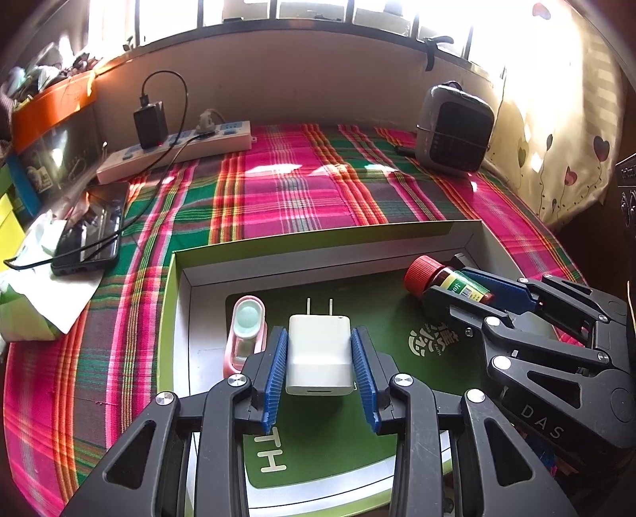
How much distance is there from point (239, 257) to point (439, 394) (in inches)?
5.05

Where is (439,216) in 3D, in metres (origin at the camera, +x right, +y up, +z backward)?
(0.131, 0.058, -0.236)

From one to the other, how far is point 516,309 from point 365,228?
111 millimetres

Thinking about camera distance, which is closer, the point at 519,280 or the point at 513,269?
the point at 519,280

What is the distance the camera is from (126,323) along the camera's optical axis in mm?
130

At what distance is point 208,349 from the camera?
0.417 ft

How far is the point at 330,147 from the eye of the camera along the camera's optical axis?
323 millimetres

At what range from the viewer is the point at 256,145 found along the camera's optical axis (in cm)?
31.8

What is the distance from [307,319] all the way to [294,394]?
0.039 meters

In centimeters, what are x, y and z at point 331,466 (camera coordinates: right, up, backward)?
(0.7, -9.6, -9.2)

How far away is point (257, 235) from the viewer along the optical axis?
0.629 ft

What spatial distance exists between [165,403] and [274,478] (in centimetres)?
6.8

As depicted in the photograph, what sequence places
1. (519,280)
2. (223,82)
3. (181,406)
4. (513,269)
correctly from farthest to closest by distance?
(223,82) > (513,269) > (519,280) > (181,406)

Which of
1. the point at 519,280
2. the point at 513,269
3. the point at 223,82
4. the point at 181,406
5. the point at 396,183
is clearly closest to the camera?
the point at 181,406

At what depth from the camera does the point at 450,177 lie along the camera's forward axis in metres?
0.306

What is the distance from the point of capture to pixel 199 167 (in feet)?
0.867

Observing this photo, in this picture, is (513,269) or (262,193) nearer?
(513,269)

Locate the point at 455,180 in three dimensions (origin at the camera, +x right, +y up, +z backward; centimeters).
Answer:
(20.5, 13.3, -30.4)

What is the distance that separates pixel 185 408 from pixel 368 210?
0.214 meters

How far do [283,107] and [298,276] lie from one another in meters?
0.392

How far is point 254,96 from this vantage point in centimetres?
36.5

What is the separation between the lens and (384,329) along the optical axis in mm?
146
